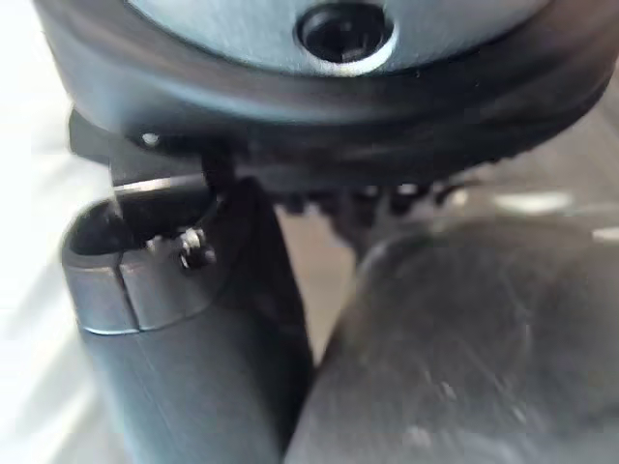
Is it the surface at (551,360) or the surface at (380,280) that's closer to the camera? surface at (551,360)
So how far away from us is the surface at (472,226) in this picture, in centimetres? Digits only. 8.9
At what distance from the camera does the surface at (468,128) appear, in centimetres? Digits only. 5.4
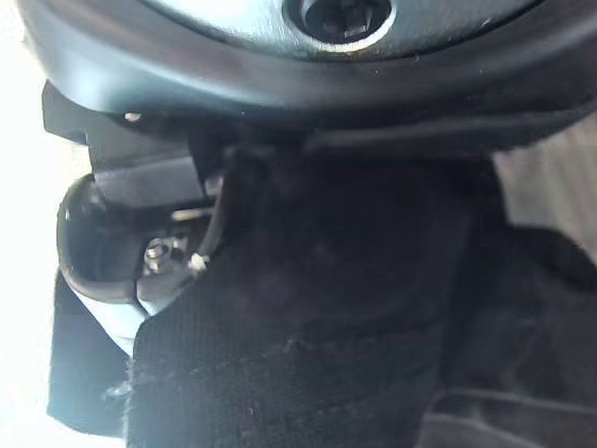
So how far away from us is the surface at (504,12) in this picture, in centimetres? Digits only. 3.5
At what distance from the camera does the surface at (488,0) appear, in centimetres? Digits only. 3.5
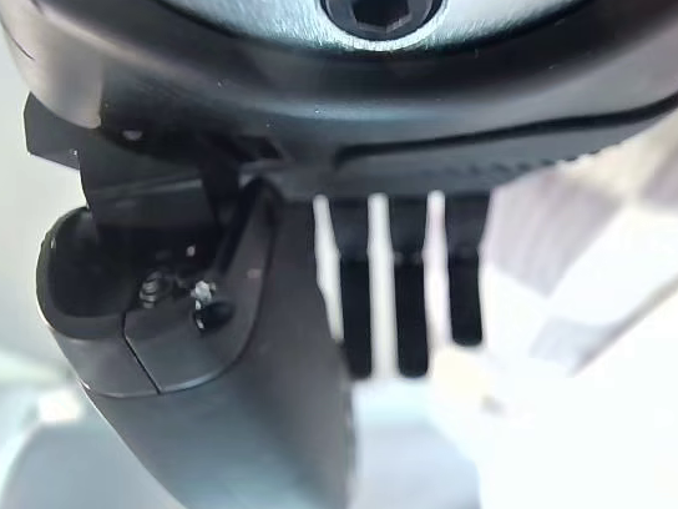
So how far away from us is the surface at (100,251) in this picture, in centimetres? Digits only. 6.1
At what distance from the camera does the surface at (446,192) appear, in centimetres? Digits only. 7.7
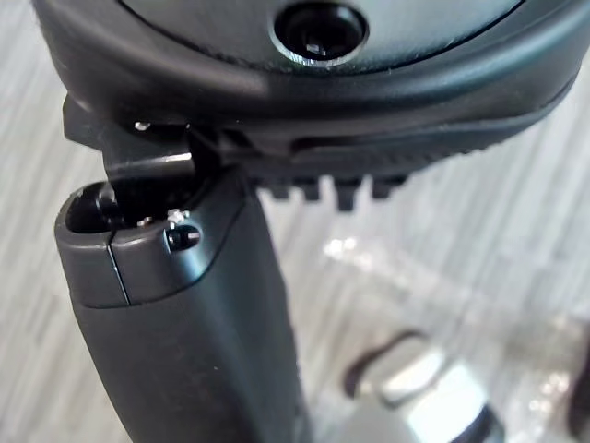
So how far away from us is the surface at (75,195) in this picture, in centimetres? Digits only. 6.1
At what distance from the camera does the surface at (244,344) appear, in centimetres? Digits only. 6.5
